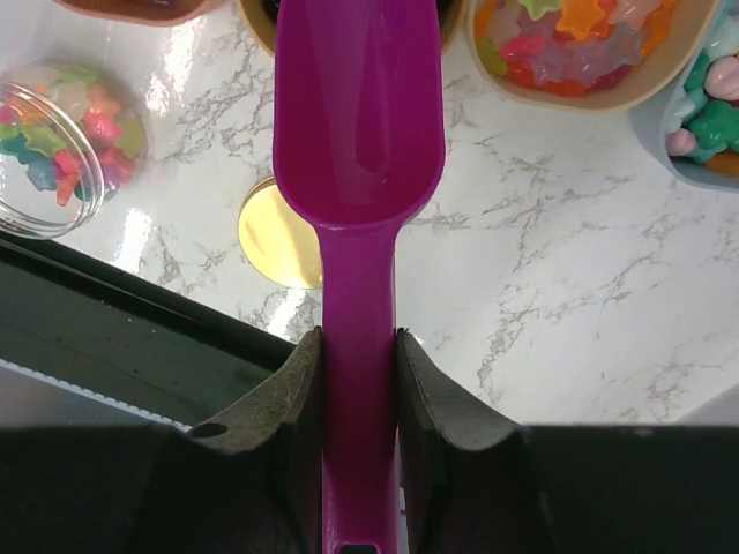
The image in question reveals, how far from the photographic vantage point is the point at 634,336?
347 mm

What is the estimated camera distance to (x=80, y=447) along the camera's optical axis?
33mm

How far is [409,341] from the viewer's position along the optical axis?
5.12 inches

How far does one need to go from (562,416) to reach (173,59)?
1.340 feet

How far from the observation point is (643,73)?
0.210 metres

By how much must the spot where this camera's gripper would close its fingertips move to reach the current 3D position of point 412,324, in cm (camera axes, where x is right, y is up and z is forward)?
(3.7, -1.6, 20.5)

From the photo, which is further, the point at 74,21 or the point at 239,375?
the point at 239,375

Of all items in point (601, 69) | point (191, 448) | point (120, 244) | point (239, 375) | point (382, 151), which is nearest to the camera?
point (191, 448)

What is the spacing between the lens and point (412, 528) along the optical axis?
90mm

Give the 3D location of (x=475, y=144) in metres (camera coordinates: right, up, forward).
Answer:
(0.064, 0.080, 0.270)

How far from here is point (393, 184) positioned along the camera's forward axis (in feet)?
0.367

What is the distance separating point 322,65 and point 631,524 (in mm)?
112

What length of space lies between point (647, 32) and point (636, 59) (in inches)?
0.44

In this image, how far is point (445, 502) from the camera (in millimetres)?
60

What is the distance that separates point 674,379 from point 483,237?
0.721 feet

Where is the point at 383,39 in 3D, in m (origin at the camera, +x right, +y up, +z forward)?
(0.004, 0.061, 0.114)

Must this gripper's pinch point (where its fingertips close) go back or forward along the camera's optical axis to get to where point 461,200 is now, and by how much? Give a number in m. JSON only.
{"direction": "forward", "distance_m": 0.142}

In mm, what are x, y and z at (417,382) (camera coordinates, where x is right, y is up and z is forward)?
(11, -23, 98)

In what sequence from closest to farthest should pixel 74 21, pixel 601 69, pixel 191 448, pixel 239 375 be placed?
pixel 191 448 → pixel 601 69 → pixel 74 21 → pixel 239 375

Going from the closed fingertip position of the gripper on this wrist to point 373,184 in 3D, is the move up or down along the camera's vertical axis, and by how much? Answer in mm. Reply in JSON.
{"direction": "up", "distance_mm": 44}

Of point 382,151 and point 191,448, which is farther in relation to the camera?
point 382,151

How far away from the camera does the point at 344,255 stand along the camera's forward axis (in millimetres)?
114

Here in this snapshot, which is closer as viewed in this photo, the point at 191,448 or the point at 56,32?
the point at 191,448

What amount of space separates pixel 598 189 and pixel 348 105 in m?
0.225

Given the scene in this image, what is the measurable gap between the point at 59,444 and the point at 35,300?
40.9 cm

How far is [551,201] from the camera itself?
0.287 metres

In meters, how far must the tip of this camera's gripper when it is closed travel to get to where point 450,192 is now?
0.167
